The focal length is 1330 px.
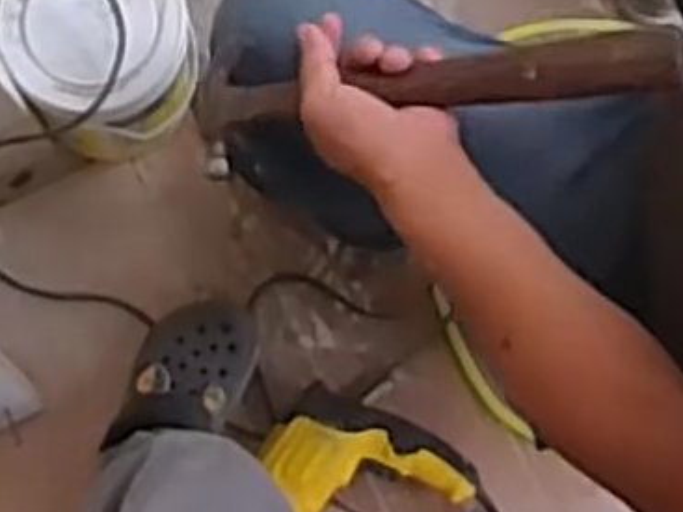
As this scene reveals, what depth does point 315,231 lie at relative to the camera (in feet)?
4.586

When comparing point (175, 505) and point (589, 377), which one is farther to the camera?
point (175, 505)

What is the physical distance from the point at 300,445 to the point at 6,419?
0.298 metres

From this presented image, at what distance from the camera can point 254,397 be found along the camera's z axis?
1.380m

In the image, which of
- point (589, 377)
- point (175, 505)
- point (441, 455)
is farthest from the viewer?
point (441, 455)

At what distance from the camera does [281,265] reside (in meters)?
1.397

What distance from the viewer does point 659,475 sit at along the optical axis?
729mm

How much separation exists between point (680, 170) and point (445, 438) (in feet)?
2.088

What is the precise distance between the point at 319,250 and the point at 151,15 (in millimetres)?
338

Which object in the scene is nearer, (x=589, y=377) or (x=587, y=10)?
(x=589, y=377)

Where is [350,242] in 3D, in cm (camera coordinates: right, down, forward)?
(0.9, -1.4, 139.9)

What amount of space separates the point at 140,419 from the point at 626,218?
23.18 inches

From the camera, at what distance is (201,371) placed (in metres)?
1.309

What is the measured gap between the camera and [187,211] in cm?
137.9

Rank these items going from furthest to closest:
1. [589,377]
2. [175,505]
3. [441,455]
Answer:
[441,455]
[175,505]
[589,377]

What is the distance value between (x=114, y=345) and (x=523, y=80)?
0.665 m

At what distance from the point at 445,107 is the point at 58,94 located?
475 millimetres

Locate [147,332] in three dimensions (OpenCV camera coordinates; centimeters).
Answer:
(-19.9, 7.8, 135.8)

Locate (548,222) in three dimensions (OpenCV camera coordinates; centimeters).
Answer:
(13.5, -2.3, 89.8)

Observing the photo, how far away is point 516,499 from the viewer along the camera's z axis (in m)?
1.387

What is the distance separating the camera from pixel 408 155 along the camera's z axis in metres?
0.830

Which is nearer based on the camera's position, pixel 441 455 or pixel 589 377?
pixel 589 377

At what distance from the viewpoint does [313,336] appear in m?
1.396
